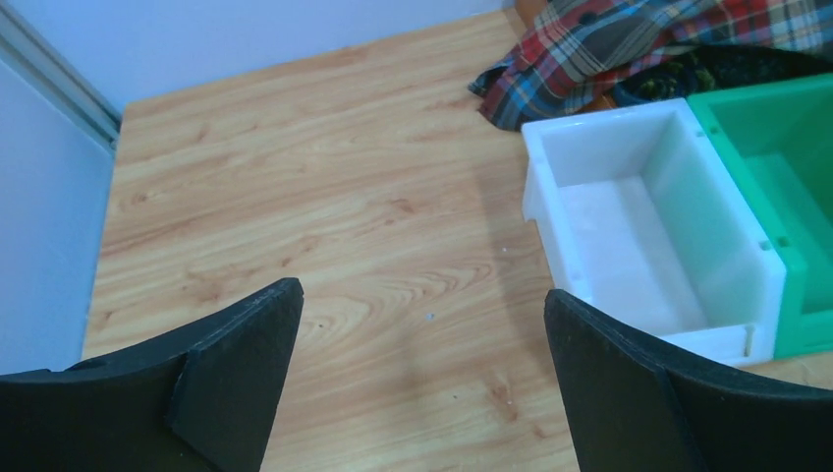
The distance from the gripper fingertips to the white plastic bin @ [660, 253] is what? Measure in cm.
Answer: 26.1 cm
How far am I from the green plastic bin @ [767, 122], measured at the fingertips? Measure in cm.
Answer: 34.0 cm
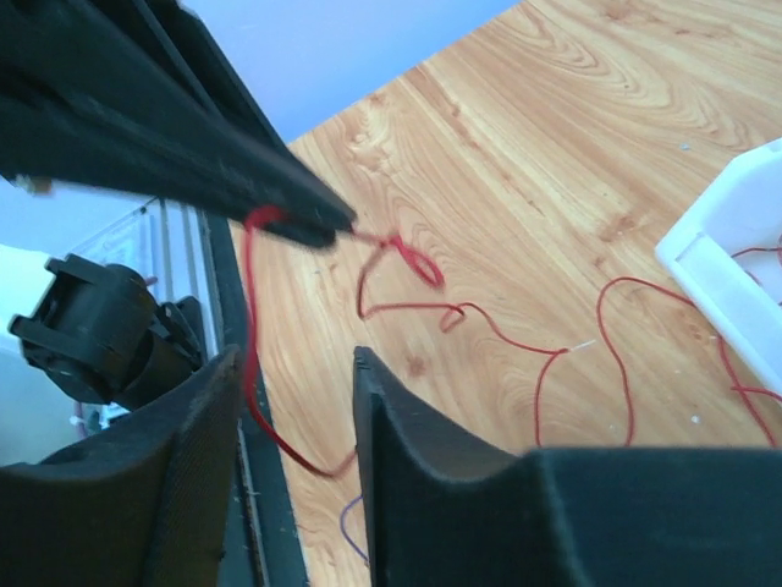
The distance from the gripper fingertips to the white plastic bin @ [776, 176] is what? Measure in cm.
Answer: 27.3 cm
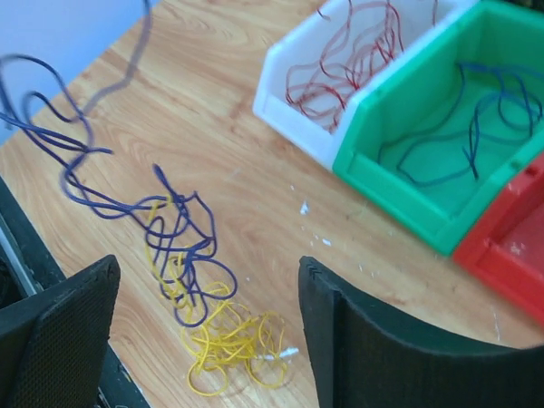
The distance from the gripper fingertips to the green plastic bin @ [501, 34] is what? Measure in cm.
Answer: 33.4 cm
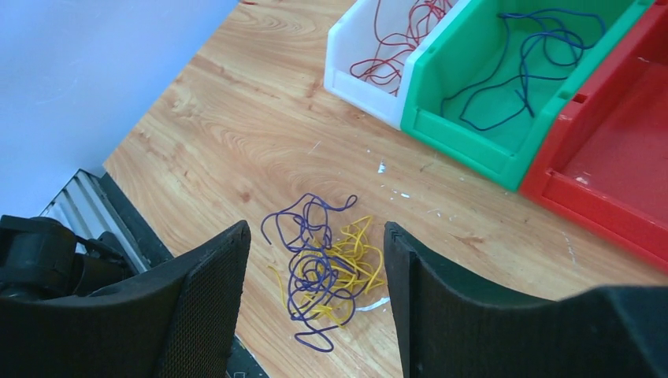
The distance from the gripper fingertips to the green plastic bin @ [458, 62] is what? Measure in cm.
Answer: 25.1 cm
